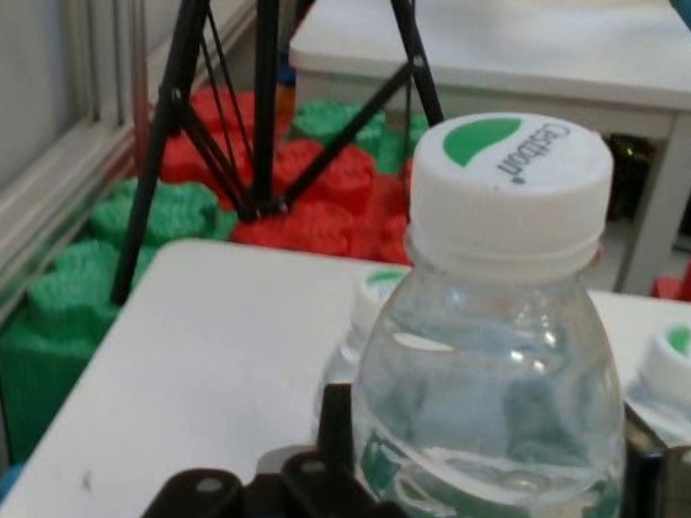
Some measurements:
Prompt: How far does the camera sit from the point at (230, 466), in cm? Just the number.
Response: 53.3

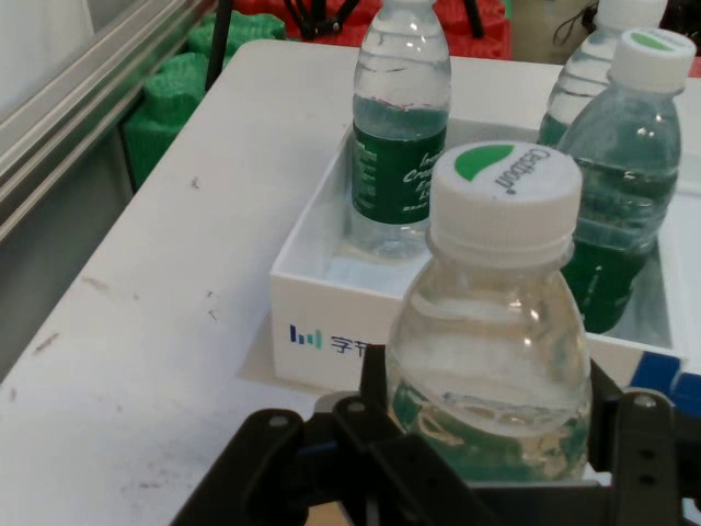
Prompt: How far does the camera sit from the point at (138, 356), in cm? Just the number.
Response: 39.5

